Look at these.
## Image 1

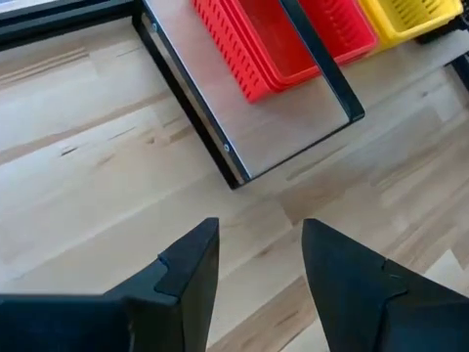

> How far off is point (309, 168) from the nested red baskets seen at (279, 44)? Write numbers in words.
fourteen centimetres
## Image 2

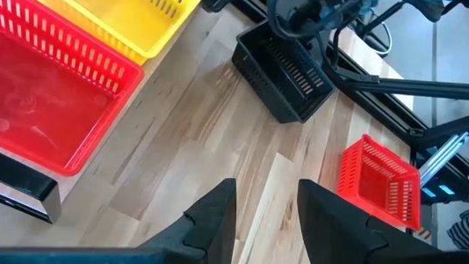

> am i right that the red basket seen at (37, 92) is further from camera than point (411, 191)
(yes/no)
no
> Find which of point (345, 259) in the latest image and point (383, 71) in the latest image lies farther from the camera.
point (383, 71) in the latest image
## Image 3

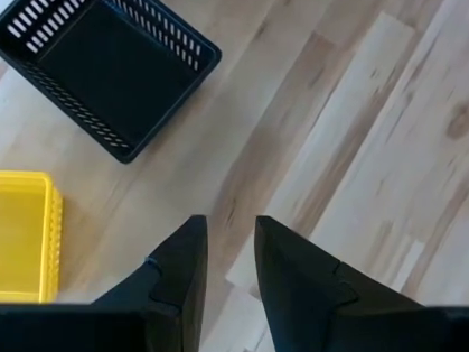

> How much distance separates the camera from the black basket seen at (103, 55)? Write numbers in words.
thirty-two centimetres
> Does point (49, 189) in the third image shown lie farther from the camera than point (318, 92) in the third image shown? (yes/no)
no
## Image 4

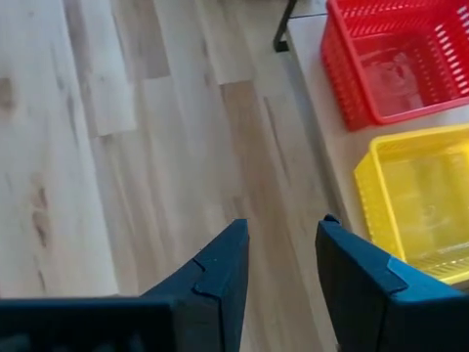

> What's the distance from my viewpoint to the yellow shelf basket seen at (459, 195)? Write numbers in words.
thirty-one centimetres
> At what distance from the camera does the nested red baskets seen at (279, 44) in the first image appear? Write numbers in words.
twenty-seven centimetres
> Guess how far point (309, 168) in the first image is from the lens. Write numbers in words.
thirty-five centimetres
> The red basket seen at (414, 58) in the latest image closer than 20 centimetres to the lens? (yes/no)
no
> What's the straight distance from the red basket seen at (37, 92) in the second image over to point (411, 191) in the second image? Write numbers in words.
fifty-six centimetres
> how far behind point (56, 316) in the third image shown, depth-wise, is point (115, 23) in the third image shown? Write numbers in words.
twenty-nine centimetres
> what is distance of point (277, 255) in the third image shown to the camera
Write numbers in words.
eight centimetres
